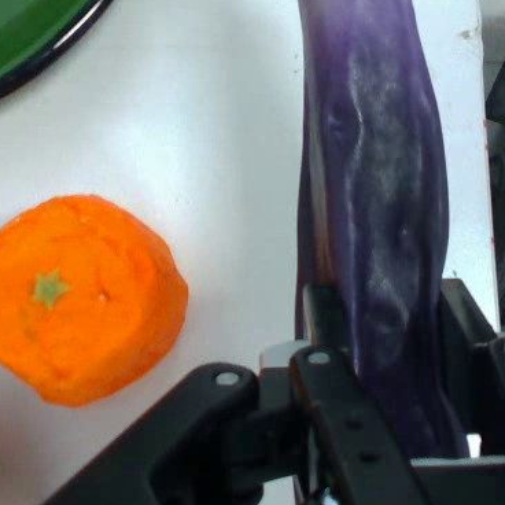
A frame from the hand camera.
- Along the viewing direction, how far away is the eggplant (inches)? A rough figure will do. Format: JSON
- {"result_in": 7}
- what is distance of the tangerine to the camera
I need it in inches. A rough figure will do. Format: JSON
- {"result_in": 9}
